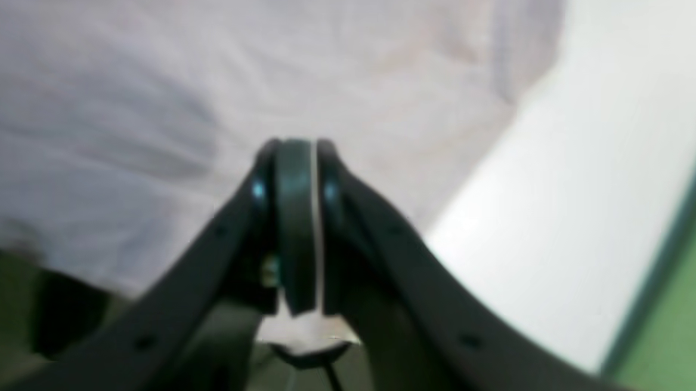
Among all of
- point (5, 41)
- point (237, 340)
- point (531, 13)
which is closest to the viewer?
point (237, 340)

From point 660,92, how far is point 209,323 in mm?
229

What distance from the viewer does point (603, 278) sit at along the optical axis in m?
0.215

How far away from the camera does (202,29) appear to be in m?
0.146

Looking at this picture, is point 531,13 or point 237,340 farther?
point 531,13

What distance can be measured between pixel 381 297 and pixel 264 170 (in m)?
0.041

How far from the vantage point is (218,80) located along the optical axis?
148 millimetres

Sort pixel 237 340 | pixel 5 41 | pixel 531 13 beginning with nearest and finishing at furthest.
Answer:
pixel 237 340 < pixel 5 41 < pixel 531 13

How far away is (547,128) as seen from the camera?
0.635 feet

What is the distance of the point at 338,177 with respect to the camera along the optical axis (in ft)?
0.319

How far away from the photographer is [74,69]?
0.451 ft

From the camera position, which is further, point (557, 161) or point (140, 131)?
point (557, 161)

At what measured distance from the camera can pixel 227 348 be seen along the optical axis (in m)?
0.074

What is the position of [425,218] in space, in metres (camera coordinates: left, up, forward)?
(-0.034, -0.010, 0.187)

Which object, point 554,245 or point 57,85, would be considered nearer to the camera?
point 57,85

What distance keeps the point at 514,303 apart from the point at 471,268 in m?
0.030

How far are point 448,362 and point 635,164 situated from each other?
200 millimetres

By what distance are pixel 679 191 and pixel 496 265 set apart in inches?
4.00

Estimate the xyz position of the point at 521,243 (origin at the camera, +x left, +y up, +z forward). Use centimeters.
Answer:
(-8.0, -2.2, 20.0)

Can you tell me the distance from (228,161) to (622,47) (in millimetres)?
180

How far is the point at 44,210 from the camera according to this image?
14.5 centimetres

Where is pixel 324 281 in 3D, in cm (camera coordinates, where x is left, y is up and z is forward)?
(0.6, -2.1, 9.9)

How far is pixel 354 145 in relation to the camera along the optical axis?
0.170 meters
